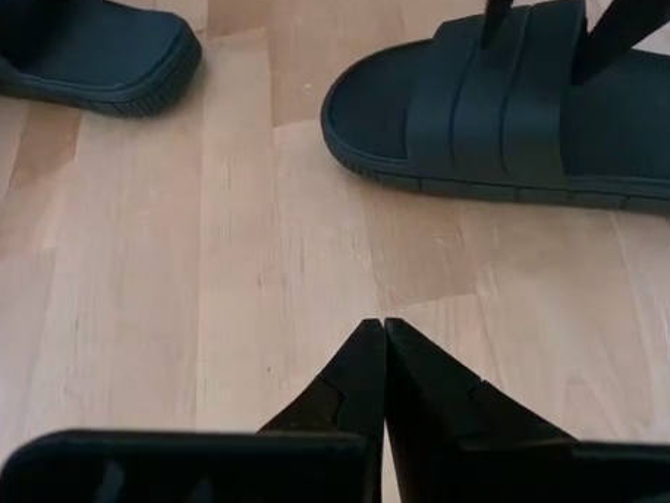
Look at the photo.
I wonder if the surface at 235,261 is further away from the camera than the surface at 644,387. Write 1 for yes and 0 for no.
1
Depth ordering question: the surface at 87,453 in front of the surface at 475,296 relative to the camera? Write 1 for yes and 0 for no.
1
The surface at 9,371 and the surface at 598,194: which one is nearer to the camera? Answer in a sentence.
The surface at 598,194 is closer.
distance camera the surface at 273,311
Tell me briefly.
Close to 23.9 cm.
